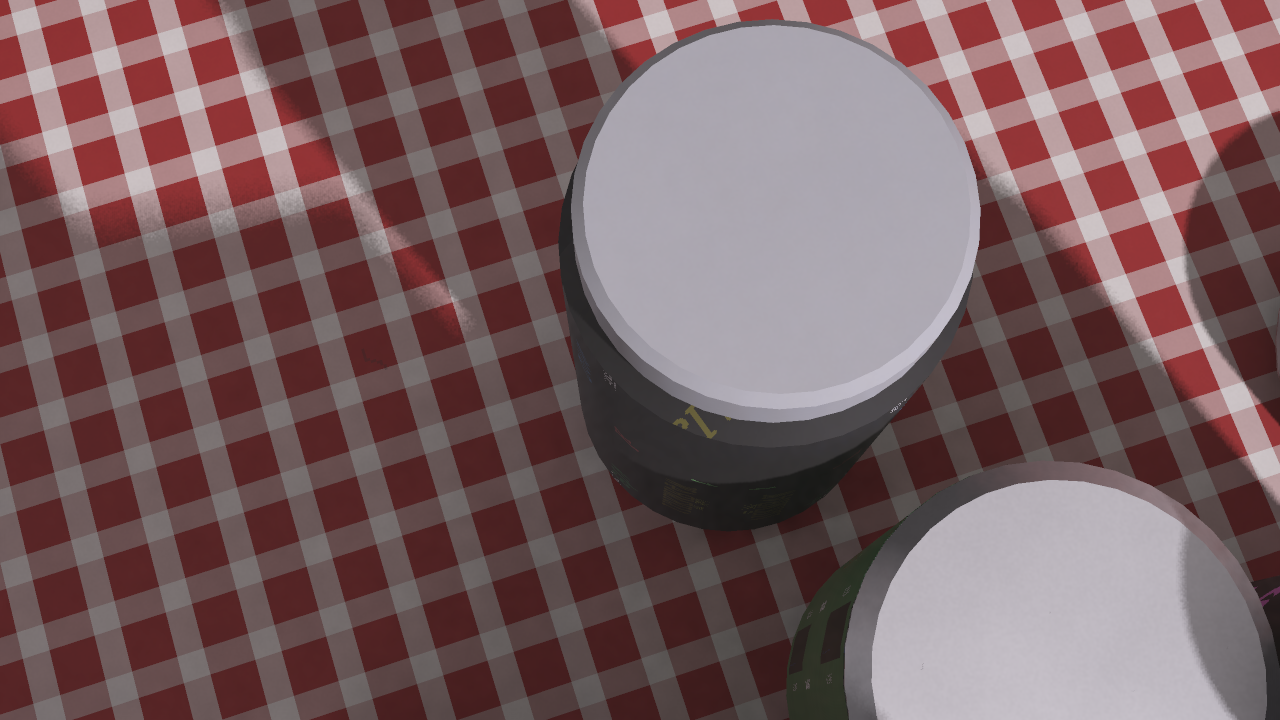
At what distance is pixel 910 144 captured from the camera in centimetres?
25.0

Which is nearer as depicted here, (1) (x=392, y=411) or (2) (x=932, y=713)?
(2) (x=932, y=713)

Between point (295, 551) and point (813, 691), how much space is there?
136mm

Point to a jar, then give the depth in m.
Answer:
(761,266), 0.245 m

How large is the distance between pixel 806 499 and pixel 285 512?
12.7 centimetres

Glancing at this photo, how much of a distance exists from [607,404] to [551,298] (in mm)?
104

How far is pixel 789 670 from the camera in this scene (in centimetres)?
35.7

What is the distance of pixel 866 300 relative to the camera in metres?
0.244

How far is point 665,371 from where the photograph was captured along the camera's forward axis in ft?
0.797

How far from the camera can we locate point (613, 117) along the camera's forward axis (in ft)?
0.823

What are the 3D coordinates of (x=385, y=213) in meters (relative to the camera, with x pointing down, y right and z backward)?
(-0.037, -0.064, -0.393)

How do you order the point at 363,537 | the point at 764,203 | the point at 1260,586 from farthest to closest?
the point at 363,537, the point at 1260,586, the point at 764,203

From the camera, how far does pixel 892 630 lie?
10.29 inches

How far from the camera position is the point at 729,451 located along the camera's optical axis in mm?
266

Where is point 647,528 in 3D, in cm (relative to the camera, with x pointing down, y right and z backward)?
(4.1, 0.2, -37.5)

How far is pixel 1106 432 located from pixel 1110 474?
0.115 metres

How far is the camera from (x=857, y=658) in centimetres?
26.2

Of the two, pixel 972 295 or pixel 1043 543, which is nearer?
pixel 1043 543
